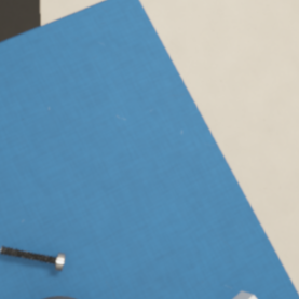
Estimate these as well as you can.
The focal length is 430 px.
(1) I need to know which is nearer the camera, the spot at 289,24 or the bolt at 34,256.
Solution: the bolt at 34,256
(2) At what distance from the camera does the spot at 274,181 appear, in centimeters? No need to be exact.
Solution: 134 centimeters
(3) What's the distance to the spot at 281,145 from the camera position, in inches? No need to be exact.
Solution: 54 inches
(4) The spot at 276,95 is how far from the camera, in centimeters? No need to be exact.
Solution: 139 centimeters
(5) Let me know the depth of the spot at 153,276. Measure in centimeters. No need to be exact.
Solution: 38 centimeters
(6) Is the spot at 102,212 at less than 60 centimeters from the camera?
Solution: yes
